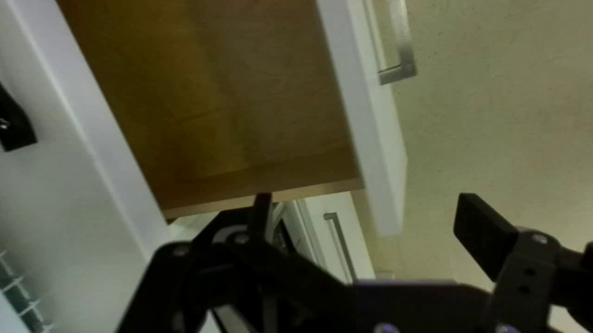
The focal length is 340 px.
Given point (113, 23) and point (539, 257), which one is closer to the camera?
point (539, 257)

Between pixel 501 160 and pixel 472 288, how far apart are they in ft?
3.641

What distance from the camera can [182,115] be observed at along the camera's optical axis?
436 mm

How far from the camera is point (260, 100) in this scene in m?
0.401

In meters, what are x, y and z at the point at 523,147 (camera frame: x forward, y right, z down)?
(1.008, 0.664, -0.061)

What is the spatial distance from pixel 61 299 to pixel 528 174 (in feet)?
3.857

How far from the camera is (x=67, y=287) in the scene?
38.8 centimetres

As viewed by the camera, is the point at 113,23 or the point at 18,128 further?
the point at 113,23

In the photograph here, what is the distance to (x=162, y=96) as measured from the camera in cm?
43.2

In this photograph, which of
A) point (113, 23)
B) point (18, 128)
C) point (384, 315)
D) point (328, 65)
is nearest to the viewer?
point (384, 315)

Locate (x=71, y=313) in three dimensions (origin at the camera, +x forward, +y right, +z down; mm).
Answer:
(409, -274, 175)

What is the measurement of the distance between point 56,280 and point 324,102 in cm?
36.6

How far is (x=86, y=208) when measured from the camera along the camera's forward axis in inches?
12.66

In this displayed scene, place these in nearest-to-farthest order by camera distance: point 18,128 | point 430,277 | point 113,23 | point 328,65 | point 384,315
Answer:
point 384,315, point 18,128, point 328,65, point 113,23, point 430,277

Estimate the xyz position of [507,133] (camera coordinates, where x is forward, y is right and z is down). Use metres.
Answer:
(1.004, 0.616, -0.102)

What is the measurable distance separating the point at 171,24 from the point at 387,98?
0.258 m

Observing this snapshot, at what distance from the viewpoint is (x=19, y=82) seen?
0.280m

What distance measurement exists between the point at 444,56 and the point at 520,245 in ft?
3.228

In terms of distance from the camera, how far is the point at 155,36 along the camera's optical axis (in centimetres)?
40.0

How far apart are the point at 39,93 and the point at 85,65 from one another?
4.3 centimetres

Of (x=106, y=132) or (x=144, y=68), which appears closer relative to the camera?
(x=106, y=132)

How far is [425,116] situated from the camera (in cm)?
105.4

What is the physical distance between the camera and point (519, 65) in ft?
3.026
